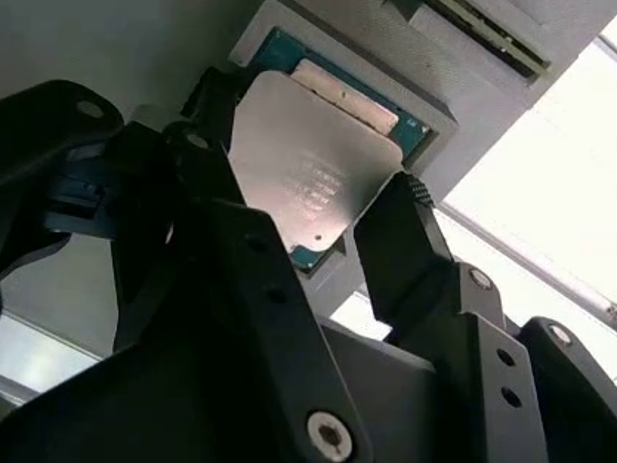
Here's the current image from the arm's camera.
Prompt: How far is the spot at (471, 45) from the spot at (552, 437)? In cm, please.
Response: 7.6

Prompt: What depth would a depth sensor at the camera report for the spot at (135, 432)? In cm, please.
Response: 6.5

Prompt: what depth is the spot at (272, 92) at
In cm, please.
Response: 13.6

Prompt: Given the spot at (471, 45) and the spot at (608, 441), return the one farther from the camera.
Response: spot at (471, 45)

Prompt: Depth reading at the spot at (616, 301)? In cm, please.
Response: 20.5

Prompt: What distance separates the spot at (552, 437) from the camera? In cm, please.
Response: 10.6

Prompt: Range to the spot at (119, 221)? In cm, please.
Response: 10.8

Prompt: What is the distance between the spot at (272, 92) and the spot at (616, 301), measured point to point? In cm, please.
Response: 14.3

